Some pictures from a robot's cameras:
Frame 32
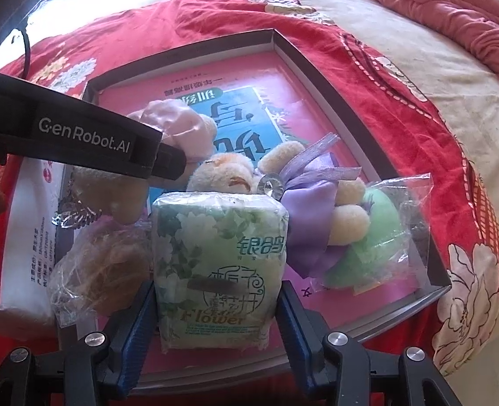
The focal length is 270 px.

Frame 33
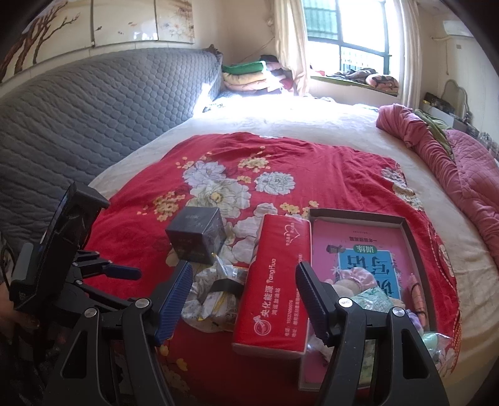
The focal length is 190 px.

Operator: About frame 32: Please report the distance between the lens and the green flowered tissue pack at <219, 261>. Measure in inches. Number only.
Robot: 4
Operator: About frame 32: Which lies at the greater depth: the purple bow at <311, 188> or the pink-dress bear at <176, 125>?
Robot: pink-dress bear
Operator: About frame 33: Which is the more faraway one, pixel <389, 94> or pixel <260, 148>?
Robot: pixel <389, 94>
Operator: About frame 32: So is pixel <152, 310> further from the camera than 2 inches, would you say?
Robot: Yes
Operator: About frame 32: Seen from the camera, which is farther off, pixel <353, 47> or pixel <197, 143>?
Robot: pixel <353, 47>
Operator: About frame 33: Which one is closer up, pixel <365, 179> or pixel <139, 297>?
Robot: pixel <139, 297>
